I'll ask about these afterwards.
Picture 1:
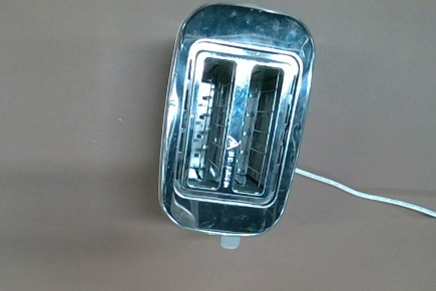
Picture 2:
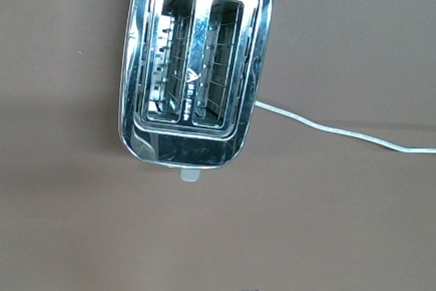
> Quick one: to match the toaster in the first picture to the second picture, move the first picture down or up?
up
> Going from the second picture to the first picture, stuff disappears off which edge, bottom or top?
bottom
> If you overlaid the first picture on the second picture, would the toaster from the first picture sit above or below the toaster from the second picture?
below
